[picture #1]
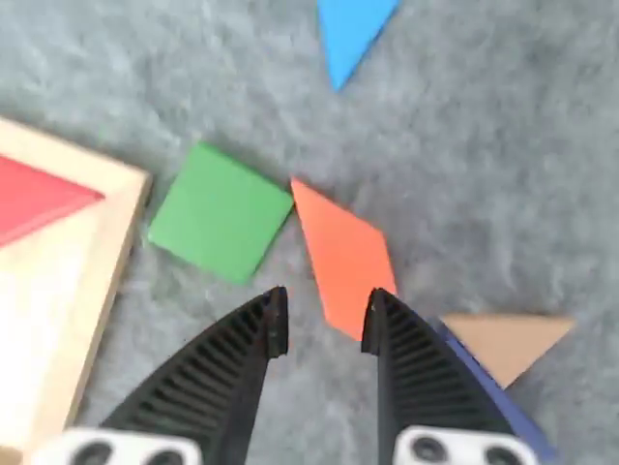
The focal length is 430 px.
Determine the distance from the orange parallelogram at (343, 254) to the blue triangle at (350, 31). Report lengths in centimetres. 7.1 centimeters
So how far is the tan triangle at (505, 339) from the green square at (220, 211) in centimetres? 10.8 centimeters
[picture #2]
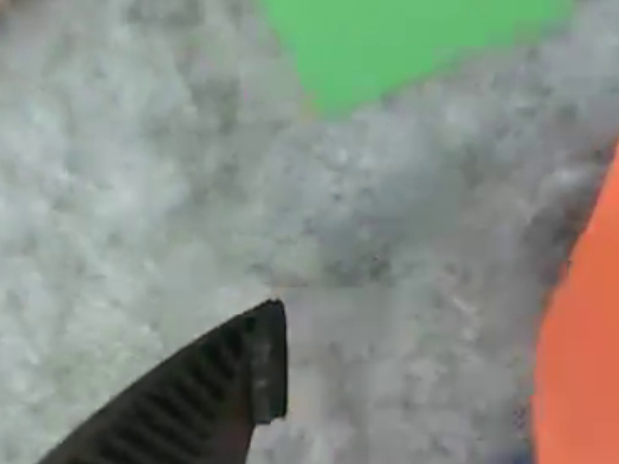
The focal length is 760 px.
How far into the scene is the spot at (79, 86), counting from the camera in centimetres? 11.7 centimeters
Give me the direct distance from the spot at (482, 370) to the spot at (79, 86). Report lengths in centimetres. 8.3 centimeters
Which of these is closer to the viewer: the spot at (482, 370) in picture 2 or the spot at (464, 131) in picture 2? The spot at (464, 131) in picture 2
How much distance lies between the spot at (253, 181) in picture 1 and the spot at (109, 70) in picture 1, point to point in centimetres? 5.9 centimeters
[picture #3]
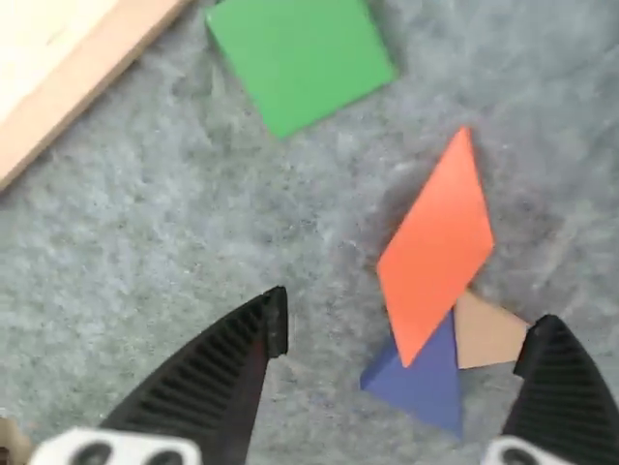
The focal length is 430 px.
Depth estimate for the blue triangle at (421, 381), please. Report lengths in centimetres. 15.7 centimeters
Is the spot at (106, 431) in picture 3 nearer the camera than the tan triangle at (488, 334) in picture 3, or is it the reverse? The spot at (106, 431) in picture 3
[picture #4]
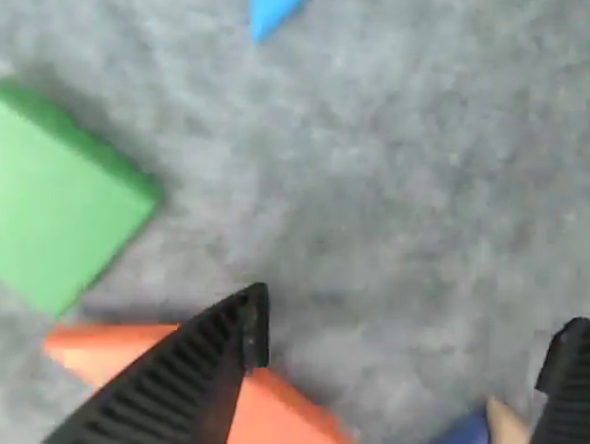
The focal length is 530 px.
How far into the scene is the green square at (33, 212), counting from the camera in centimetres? 10.5 centimeters
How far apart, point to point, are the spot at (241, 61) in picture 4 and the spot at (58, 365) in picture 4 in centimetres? 8.5 centimeters
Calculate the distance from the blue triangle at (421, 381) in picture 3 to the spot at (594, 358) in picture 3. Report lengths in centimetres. 6.4 centimeters
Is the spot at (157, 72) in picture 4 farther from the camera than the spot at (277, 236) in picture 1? No
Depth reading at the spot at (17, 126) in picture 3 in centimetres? 12.1 centimeters
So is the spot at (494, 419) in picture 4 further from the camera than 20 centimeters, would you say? No
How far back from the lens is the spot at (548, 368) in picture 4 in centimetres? 10.2 centimeters
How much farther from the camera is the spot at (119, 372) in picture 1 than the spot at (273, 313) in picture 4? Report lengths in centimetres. 3.1 centimeters
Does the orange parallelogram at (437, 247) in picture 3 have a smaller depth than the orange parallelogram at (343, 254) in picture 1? Yes
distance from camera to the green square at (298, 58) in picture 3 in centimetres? 11.0 centimeters
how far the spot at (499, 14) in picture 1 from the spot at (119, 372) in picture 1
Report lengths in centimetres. 17.9 centimeters
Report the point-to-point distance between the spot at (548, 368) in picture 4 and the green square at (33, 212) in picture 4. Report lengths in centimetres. 10.4 centimeters
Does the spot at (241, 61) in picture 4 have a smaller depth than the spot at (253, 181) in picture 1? Yes
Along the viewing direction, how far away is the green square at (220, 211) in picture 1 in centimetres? 14.0 centimeters
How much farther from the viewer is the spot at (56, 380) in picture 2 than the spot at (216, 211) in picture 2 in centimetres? 2.4 centimeters
